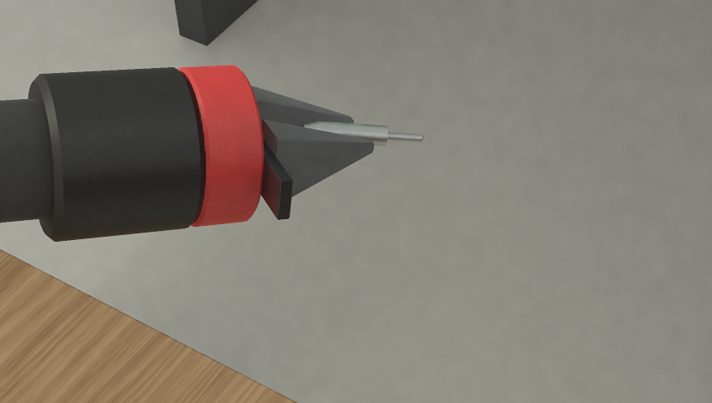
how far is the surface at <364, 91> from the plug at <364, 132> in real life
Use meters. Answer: About 1.99 m
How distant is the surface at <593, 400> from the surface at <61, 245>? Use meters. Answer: About 1.00 m
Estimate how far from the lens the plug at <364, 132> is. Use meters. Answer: About 0.59 m
